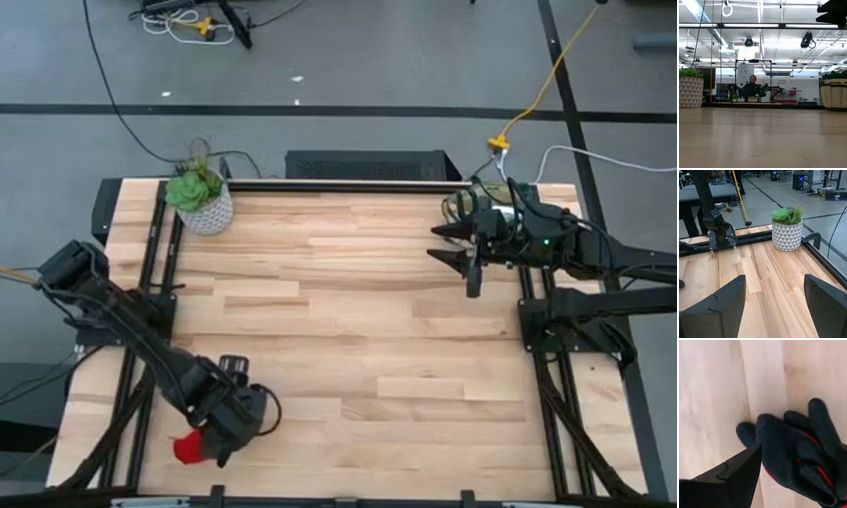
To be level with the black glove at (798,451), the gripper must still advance 1.5in.
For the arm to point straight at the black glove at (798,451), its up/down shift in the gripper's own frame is 0.9in down.
